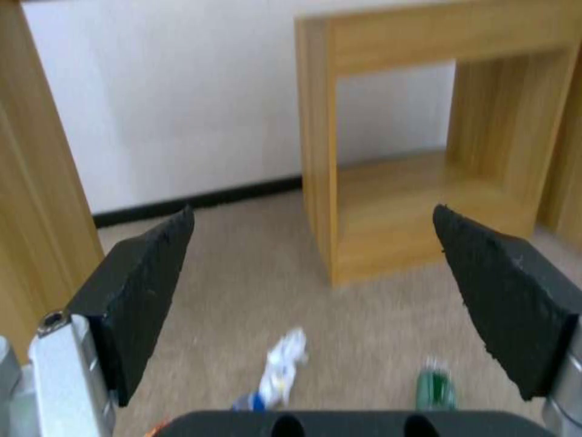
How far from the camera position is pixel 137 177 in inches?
40.89

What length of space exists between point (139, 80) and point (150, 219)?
367mm

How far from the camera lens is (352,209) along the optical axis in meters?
0.82

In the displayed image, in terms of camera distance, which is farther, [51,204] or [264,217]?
[264,217]

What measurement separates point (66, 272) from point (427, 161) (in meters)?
1.08

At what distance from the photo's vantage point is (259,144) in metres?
1.07

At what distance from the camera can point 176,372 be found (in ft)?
1.97

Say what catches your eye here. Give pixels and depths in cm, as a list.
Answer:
- small green-label bottle (435, 387): 47.1 cm

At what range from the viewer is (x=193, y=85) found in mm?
972

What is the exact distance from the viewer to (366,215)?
790 millimetres

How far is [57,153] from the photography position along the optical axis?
688mm

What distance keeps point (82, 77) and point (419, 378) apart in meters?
1.11

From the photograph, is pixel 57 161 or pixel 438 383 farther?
pixel 57 161

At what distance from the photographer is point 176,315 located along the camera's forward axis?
0.72 m

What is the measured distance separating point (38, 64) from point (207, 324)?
0.59m

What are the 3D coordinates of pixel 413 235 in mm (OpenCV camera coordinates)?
(296, 31, 724)

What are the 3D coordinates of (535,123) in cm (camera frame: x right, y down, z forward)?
(60.0, -17.8, 72.3)

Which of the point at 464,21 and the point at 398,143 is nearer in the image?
the point at 464,21
